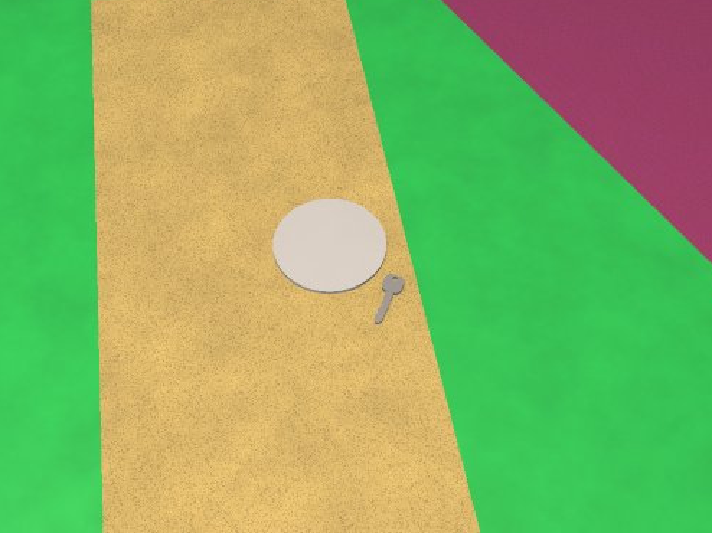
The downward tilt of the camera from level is 56 degrees.
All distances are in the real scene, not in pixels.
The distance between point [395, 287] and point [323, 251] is 0.07 metres.
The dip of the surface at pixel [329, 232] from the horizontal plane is 0 degrees.
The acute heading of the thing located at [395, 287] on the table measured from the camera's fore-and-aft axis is 20 degrees.
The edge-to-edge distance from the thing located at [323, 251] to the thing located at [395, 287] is 0.01 metres.
